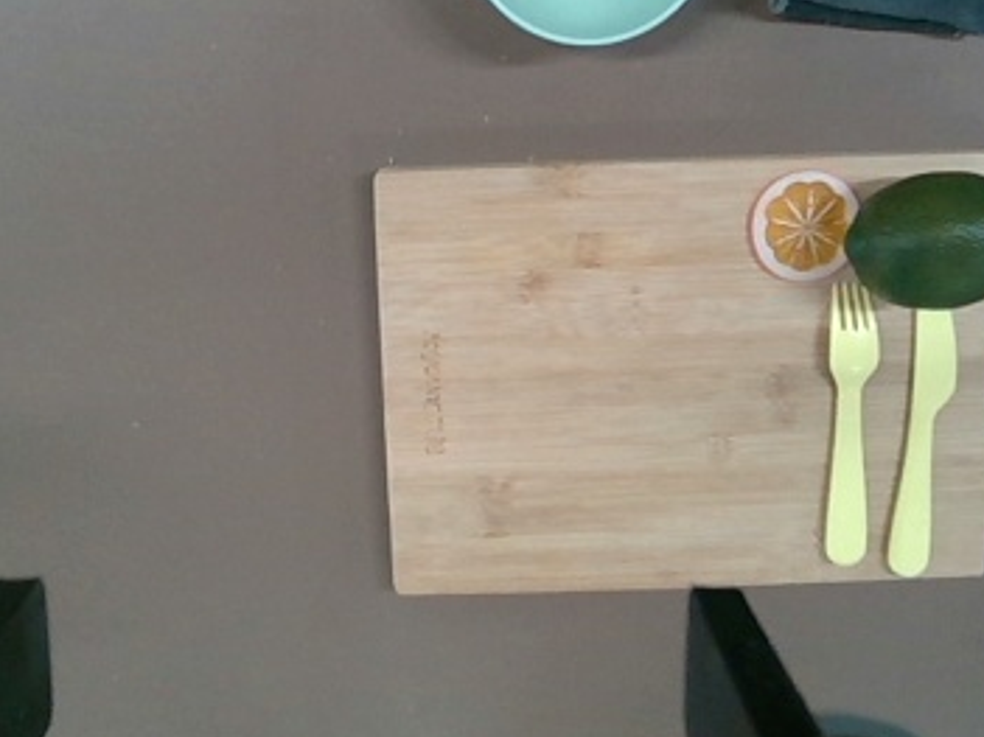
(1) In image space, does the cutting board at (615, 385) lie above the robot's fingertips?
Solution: Yes
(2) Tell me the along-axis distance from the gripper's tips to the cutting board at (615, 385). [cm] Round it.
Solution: 41 cm
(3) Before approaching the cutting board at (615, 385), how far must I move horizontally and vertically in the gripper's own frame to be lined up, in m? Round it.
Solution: Right by 0.10 m; down by 0.08 m
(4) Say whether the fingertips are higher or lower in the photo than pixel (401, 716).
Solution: Higher
